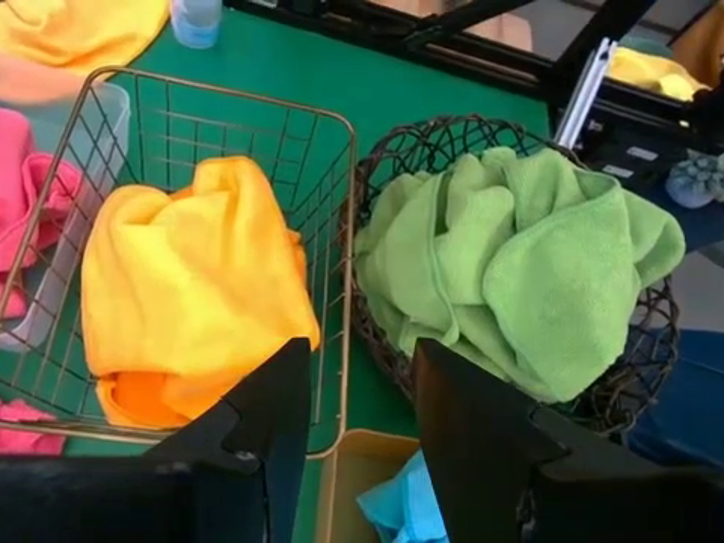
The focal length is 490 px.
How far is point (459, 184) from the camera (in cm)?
37.8
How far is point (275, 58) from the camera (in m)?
0.61
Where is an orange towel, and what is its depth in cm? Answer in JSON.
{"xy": [196, 303], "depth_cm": 33.3}
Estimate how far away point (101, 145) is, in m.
0.44
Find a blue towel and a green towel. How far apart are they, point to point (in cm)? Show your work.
Blue towel: at (391, 515), depth ≈ 35.6 cm
Green towel: at (512, 249), depth ≈ 34.8 cm
Gap in the image plane ≈ 21.2 cm
Depth gap = 35.6 - 34.8 = 0.8 cm
Straight-line distance = √(gap in the image plane² + depth gap²) = √(21.2² + 0.8²) = 21.2 cm
